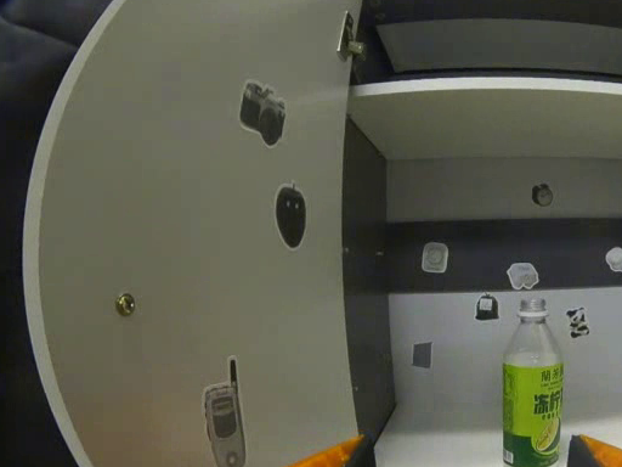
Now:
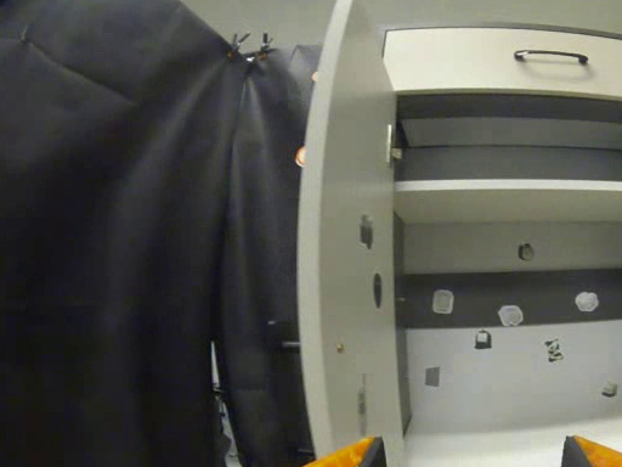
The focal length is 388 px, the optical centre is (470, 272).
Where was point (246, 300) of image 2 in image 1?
hidden
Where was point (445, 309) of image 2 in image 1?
[438, 267]
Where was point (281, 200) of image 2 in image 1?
hidden
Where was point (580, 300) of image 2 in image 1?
[611, 258]
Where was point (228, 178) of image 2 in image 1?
hidden
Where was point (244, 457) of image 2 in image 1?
hidden
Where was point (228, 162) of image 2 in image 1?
hidden
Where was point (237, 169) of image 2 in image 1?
hidden
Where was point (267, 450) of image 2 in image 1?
hidden
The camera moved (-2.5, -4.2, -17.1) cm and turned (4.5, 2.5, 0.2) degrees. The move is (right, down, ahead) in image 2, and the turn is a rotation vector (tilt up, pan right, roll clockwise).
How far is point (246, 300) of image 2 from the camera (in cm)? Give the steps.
Same point in image 1: hidden, so can't triangulate
Depth ≈ 72.7 cm
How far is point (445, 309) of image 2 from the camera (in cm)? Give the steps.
Same point in image 1: (438, 267)
Lens distortion: small
With the camera's turn undone = (438, 267) rotated by (-4.5, -2.5, -0.2) degrees = (421, 298)
Parallax in x = 421 − 445 = -24 px
Pixels from centre = 421 − 470 = -49 px
Depth = (focal length × move right − pixels from centre × move ahead) ÷ parallax = (388 × (-2.5) − (-49) × (-17.1)) ÷ (-24) = (-970 − 837.9) ÷ (-24) = -1807.9 ÷ (-24) = 75.3 cm
